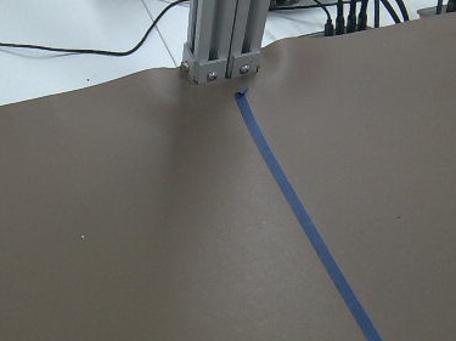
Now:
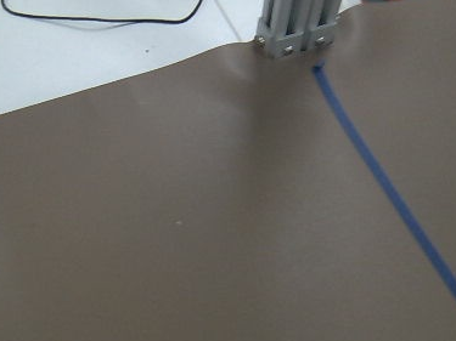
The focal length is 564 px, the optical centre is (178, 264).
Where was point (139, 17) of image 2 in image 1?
[83, 48]
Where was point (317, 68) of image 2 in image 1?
[240, 95]
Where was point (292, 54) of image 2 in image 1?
[216, 80]
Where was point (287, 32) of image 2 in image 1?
[210, 57]
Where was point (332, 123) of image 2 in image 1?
[249, 147]
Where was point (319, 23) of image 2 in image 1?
[242, 51]
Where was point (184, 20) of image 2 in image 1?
[127, 52]
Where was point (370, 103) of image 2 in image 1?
[288, 131]
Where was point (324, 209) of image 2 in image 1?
[232, 229]
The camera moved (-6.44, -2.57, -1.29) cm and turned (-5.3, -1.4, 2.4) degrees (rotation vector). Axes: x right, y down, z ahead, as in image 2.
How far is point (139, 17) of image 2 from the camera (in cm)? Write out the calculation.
Match in image 1: (83, 48)
Lens distortion: small
Corrected for the turn = (83, 48) rotated by (5.3, 1.4, -2.4) degrees = (83, -9)
Shift in x = 83 - 139 = -56 px
Pixels from centre = 83 - 178 = -95 px
Depth = (focal length * move right - pixels from centre * move ahead) / shift = (564 * (-6.44) - (-95) * (-1.29)) / (-56) = (-3632.16 - 122.55) / (-56) = -3754.71 / (-56) = 67.0 cm
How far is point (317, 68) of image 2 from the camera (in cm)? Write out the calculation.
Match in image 1: (240, 95)
Lens distortion: small
Corrected for the turn = (240, 95) rotated by (5.3, 1.4, -2.4) degrees = (248, 33)
Shift in x = 248 - 317 = -69 px
Pixels from centre = 248 - 178 = 70 px
Depth = (focal length * move right - pixels from centre * move ahead) / shift = (564 * (-6.44) - 70 * (-1.29)) / (-69) = (-3632.16 - (-90.3)) / (-69) = -3541.86 / (-69) = 51.3 cm
